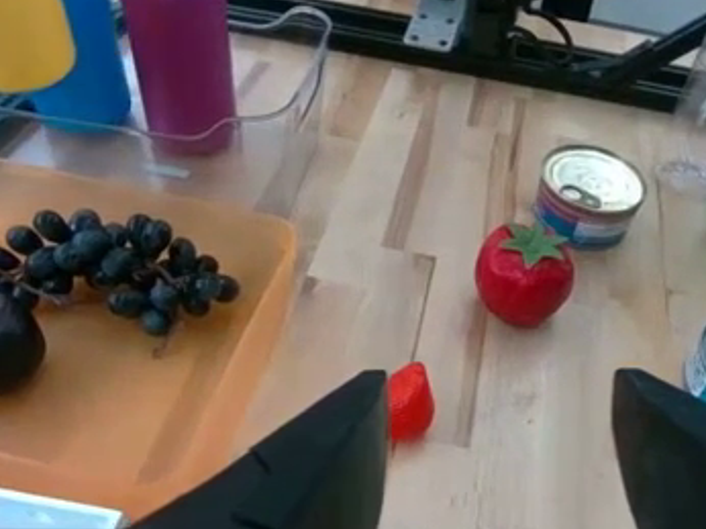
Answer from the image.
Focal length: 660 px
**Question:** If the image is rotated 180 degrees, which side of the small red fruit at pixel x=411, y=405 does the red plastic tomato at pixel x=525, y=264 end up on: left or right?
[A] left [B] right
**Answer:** A

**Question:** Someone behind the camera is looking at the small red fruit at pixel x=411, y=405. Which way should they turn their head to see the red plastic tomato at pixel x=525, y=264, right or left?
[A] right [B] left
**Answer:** A

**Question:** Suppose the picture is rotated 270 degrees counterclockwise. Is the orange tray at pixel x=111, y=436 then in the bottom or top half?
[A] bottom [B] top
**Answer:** B

